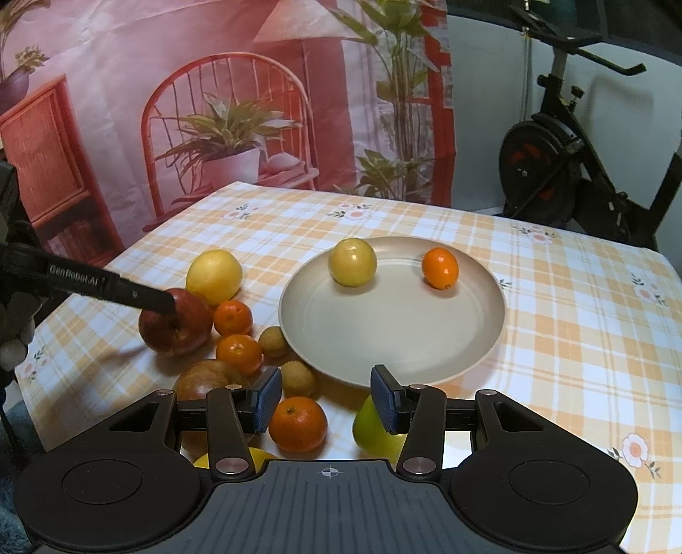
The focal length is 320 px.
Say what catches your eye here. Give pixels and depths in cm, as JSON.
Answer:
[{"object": "green apple", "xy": [375, 435], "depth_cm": 16.1}, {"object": "brownish apple", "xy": [205, 379], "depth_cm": 18.2}, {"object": "yellow-green fruit", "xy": [353, 267], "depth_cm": 29.6}, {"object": "exercise bike", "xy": [554, 171], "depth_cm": 91.3}, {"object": "small orange fruit", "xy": [440, 269], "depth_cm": 28.1}, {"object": "lemon", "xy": [214, 276], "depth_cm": 30.0}]

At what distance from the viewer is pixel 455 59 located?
39.50 inches

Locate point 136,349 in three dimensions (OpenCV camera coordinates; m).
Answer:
(-0.201, 0.054, 0.291)

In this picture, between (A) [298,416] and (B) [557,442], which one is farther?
(A) [298,416]

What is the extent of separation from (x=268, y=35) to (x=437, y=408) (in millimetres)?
789

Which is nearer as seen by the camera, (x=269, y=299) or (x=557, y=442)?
(x=557, y=442)

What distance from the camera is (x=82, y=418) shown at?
0.223 metres

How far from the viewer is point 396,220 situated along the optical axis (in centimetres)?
43.2

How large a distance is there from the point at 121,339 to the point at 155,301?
137mm

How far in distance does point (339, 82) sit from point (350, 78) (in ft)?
0.111

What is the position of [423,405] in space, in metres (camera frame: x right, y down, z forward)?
(0.028, 0.031, 0.084)

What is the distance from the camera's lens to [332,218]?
0.456 metres

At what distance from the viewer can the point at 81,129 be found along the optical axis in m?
0.457

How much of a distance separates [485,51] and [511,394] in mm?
1533

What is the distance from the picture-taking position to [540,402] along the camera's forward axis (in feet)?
0.617

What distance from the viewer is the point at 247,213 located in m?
0.512

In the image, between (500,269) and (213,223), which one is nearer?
(500,269)

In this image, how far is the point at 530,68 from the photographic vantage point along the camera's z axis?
1007 millimetres
